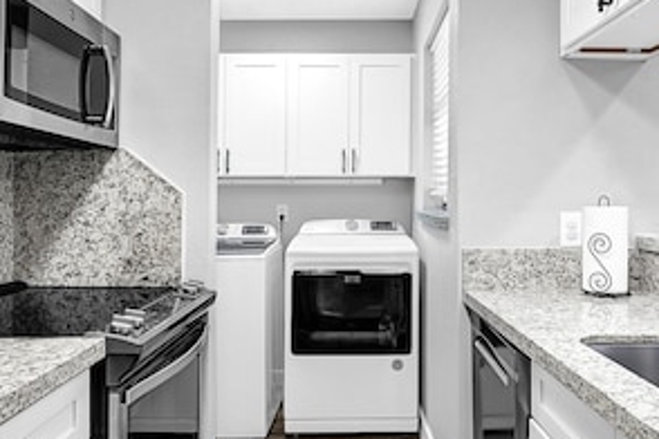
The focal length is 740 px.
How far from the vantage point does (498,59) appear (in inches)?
97.4

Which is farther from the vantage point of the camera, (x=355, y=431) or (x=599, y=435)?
(x=355, y=431)

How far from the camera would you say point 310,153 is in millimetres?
4290

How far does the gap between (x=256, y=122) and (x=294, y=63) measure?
407 millimetres

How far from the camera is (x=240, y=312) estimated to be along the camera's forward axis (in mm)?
3564

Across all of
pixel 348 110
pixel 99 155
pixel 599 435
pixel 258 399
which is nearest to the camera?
pixel 599 435

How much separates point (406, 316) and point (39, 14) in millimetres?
2267

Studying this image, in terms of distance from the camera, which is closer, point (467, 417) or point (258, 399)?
point (467, 417)

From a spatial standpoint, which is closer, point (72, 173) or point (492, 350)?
point (492, 350)

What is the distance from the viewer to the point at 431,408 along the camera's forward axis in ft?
10.7

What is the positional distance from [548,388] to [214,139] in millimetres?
1466

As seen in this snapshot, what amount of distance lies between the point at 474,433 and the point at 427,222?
1.31 m

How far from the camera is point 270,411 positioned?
3.92 metres

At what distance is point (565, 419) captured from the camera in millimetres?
1478

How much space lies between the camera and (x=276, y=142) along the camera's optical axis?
4302mm

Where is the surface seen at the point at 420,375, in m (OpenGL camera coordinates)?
(0.46, -0.78, -3.70)

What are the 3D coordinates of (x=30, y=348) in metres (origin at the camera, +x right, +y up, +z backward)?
(-0.59, -0.25, -1.49)

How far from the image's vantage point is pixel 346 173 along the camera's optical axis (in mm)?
4301

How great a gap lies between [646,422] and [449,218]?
68.6 inches

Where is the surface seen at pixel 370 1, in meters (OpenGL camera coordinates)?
(0.24, 1.24, -4.15)

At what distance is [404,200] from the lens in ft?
15.2

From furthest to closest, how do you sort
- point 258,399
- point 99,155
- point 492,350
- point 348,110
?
point 348,110 → point 258,399 → point 99,155 → point 492,350

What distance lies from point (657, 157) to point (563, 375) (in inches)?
54.5
